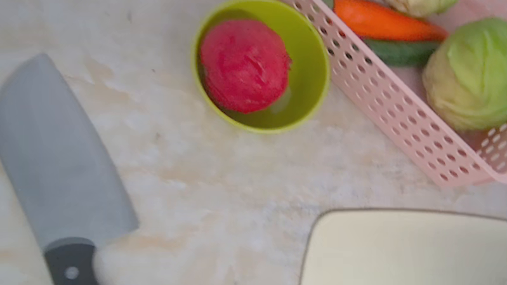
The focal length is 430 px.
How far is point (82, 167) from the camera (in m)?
0.323
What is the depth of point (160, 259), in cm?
32.0
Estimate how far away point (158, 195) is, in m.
0.333
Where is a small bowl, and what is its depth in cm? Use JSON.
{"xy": [301, 98], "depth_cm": 35.5}
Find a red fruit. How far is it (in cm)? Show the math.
Position in the image: (246, 61)
Edge pixels: (204, 73), (288, 57)
Size in pixels = √((288 - 204)² + (73 - 57)²) = 86 px
Physical size ≈ 6.5 cm
Depth = focal length × physical size / size in pixels = 430 × 6.5 / 86 = 32.5 cm
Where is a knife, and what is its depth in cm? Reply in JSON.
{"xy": [56, 159], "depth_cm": 31.9}
